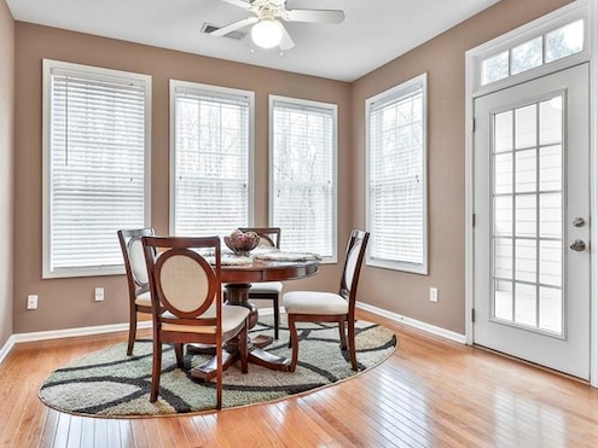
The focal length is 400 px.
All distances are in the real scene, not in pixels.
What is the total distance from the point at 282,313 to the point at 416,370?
181 centimetres

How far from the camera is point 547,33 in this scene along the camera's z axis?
288 cm

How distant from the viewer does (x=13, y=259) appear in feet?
10.7

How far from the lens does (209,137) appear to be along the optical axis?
4.10 metres

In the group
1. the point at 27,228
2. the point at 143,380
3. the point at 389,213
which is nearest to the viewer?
the point at 143,380

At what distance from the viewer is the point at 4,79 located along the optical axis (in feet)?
9.63

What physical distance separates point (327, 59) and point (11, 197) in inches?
128

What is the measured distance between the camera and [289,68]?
176 inches

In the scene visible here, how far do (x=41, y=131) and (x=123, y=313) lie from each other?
178cm

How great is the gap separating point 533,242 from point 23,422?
11.0 feet

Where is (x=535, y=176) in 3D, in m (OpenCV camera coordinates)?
(1.68, -0.34, 2.96)

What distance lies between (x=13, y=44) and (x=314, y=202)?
324 centimetres

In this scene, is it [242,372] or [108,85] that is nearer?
[242,372]

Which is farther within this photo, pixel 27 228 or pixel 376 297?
pixel 376 297

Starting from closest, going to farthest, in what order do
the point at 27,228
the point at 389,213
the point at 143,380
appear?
the point at 143,380
the point at 27,228
the point at 389,213

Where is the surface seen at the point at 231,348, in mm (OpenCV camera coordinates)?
(-491, 895, 2886)

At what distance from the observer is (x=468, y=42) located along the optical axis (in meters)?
3.47

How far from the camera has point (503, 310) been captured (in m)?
3.19

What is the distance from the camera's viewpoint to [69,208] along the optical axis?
3.49 m

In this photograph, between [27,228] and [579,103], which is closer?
[579,103]

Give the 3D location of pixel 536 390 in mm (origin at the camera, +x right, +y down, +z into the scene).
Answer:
(1440, 1012, 2540)

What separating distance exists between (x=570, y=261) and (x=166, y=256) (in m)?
2.57

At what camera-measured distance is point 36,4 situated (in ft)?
9.94
